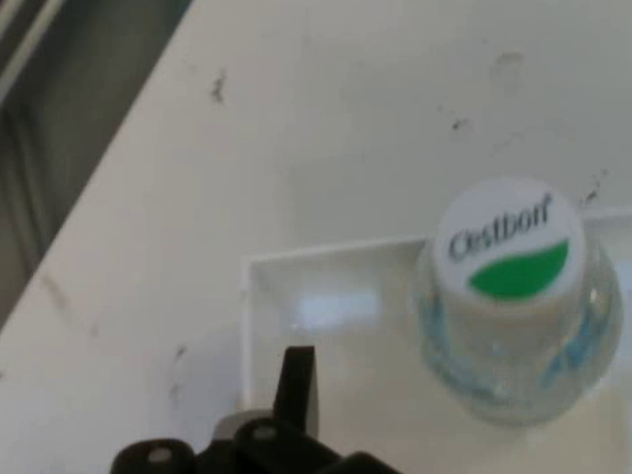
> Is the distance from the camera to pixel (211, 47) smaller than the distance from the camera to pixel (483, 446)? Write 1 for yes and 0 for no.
0
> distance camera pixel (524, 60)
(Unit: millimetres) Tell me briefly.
The depth is 375 mm.
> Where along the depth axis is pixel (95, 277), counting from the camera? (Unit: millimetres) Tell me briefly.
Pixel (95, 277) sits about 402 mm away.
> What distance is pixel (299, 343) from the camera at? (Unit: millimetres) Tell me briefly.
Roughly 358 mm from the viewpoint.
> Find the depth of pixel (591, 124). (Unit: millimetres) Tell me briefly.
Around 359 mm.
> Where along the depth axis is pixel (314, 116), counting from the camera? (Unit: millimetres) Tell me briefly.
Estimated at 395 mm.
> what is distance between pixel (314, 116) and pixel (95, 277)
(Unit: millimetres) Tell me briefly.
I'd say 133 mm.
